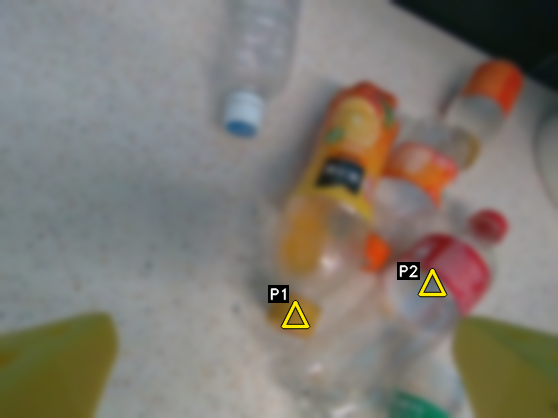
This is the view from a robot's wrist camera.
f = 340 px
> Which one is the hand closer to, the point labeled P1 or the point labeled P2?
point labeled P1
